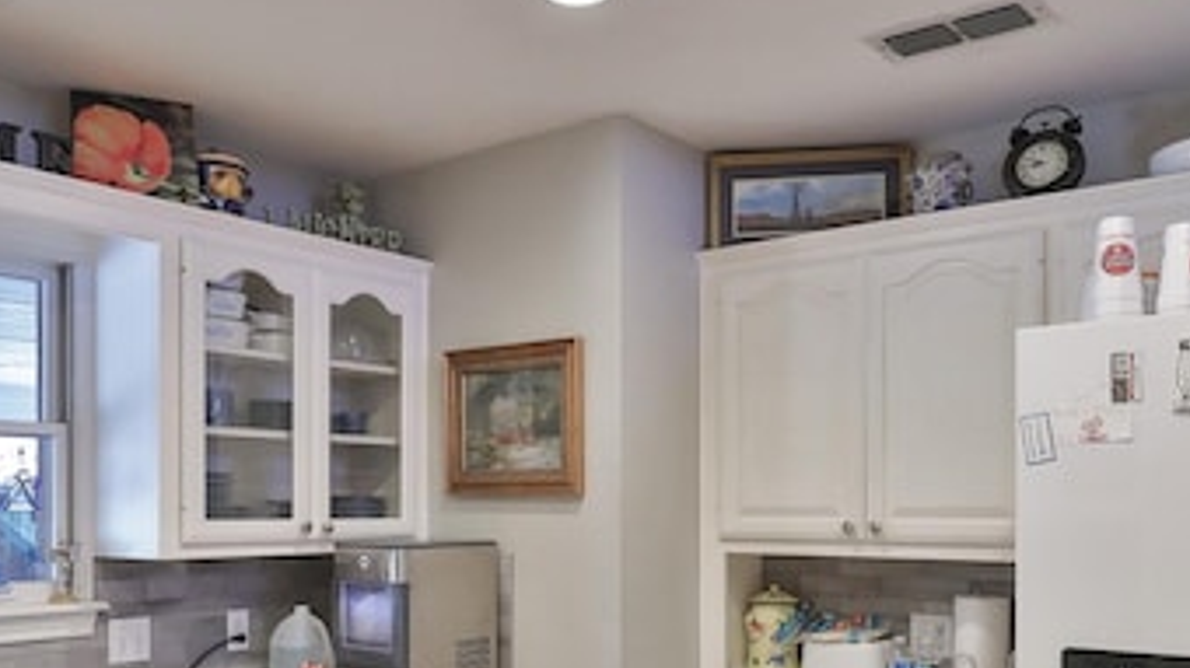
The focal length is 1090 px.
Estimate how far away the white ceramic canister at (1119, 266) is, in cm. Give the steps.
Edges: (1116, 215), (1116, 316)
Physical span ≈ 19.8 cm
Span in the image = 316 − 215 = 101 px
Distance from the camera = focal length × physical span / span in the image = 1090 × 19.8 / 101 = 213.7 cm
